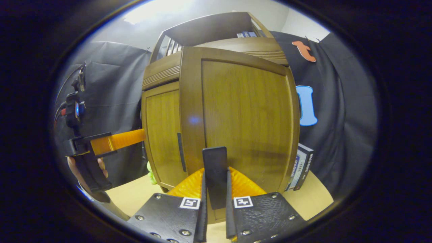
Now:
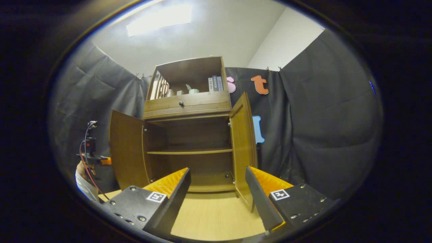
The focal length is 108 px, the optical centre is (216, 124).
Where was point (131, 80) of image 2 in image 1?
[141, 54]
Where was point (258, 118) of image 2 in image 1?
[309, 89]
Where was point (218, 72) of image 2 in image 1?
[249, 28]
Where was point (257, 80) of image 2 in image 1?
[299, 45]
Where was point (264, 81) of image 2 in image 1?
[307, 48]
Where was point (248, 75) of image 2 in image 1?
[287, 39]
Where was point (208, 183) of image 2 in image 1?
hidden
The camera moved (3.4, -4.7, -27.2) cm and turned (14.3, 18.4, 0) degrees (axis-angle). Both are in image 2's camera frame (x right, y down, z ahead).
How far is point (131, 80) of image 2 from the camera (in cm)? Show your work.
Same point in image 1: (141, 54)
Lens distortion: too large to triangulate
Depth by eye ~ 76.9 cm
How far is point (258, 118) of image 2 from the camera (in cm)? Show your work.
Same point in image 1: (309, 89)
Lens distortion: too large to triangulate
Depth by eye ~ 97.7 cm
